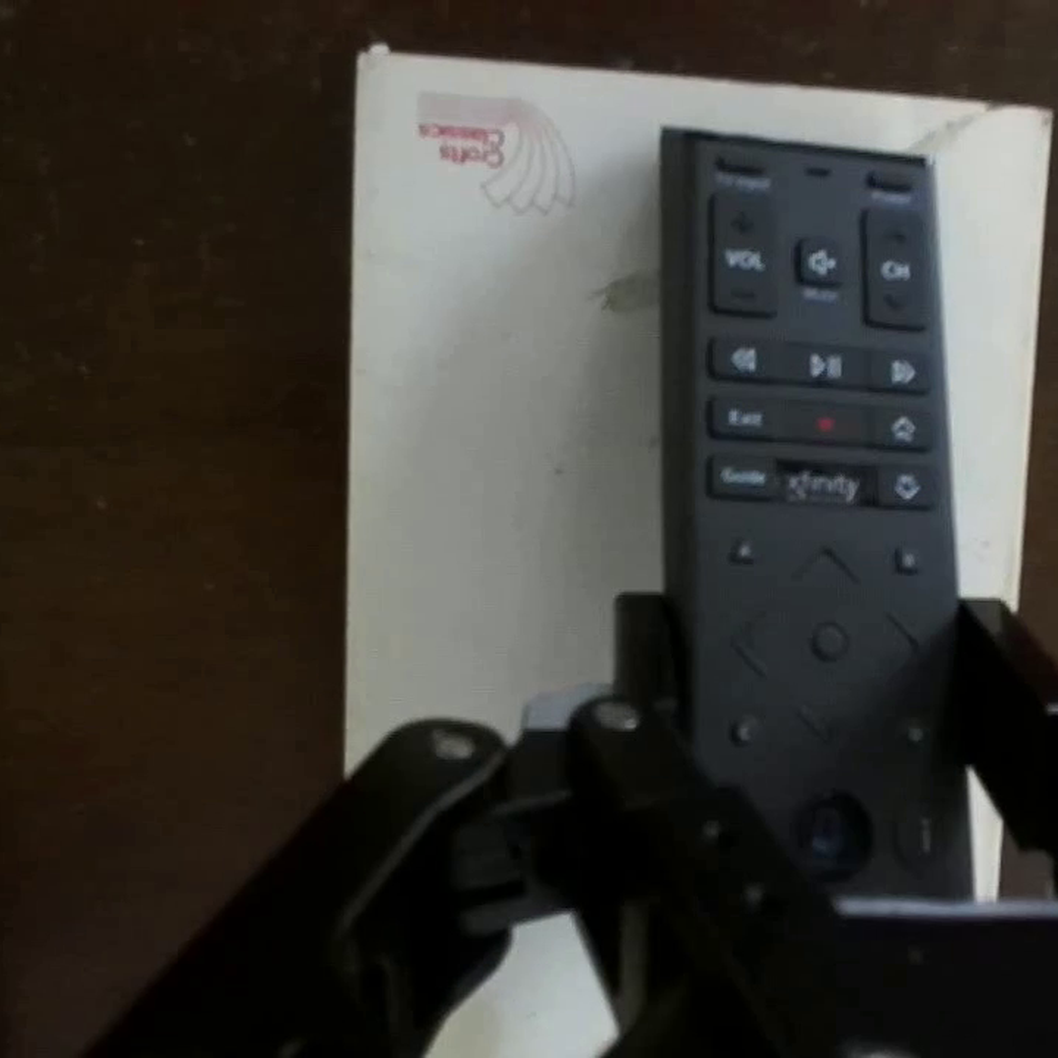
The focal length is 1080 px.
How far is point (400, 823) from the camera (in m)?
0.10
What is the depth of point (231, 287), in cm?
19.0
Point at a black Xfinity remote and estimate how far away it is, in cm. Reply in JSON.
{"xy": [814, 516], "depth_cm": 16.1}
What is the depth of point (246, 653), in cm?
19.7
